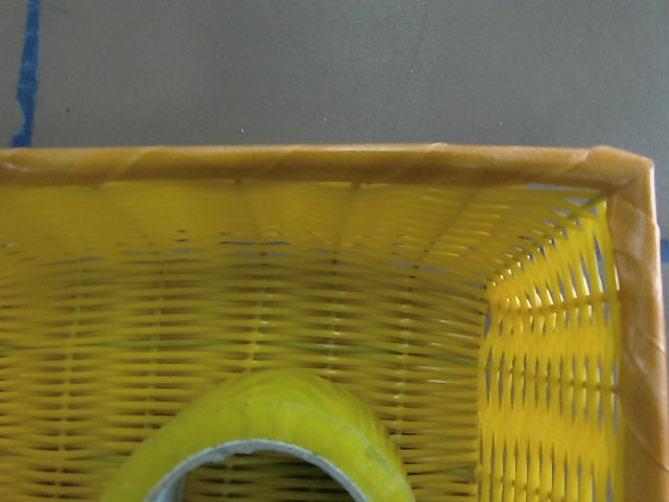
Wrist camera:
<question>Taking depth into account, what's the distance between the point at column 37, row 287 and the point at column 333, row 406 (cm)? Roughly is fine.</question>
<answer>My estimate is 14 centimeters.</answer>
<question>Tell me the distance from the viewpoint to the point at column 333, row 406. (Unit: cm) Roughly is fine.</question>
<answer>Roughly 17 centimeters from the viewpoint.</answer>
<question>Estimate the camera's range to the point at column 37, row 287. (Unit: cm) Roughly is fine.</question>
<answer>21 centimeters from the camera.</answer>
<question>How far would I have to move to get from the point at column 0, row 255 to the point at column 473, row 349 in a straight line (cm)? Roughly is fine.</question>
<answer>Around 20 centimeters.</answer>
